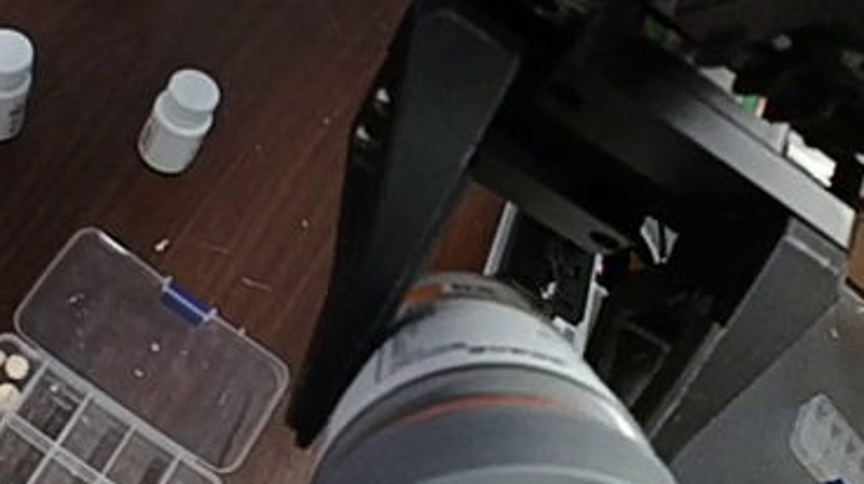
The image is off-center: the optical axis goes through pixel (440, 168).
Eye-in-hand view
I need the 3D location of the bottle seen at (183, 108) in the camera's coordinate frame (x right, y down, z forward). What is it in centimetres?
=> (-13.7, -3.3, 40.3)
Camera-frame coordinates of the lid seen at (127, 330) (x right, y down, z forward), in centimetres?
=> (-15.9, 8.1, 37.1)
